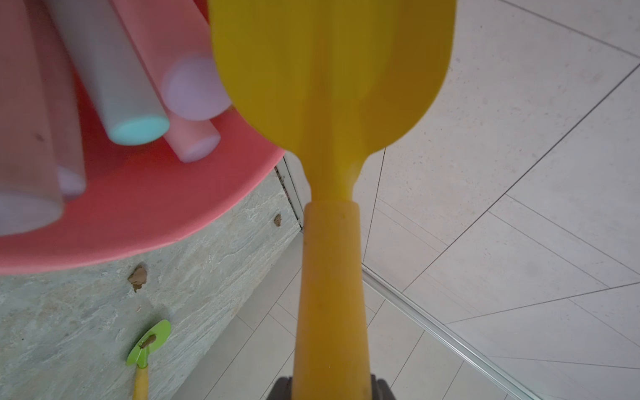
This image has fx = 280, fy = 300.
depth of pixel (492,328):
0.51 metres
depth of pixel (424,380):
0.68 metres
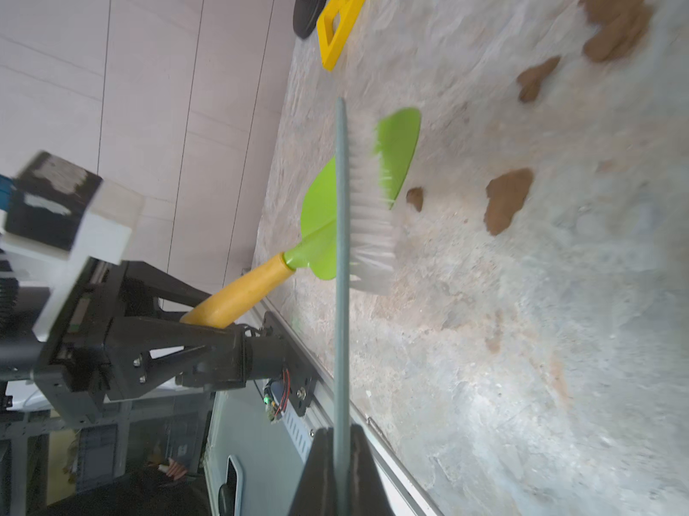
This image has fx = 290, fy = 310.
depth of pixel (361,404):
0.32 metres
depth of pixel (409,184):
0.31 metres
